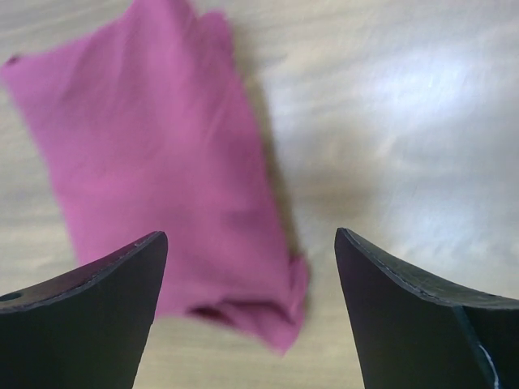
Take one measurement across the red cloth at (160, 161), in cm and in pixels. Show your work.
Actual size ≈ 22.7 cm
Endpoints: (104, 27), (230, 326)
Size in the image = √((230 − 104)² + (326 − 27)²) = 324 px
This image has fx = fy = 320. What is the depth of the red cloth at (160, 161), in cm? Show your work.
Distance = focal length × actual size ÷ size in the image = 320 × 22.7 ÷ 324 = 22.4 cm
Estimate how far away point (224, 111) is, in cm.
20.7
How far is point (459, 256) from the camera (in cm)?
20.2
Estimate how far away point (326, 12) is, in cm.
19.3
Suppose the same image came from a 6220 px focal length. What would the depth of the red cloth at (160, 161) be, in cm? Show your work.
Distance = focal length × actual size ÷ size in the image = 6220 × 22.7 ÷ 324 = 435.8 cm
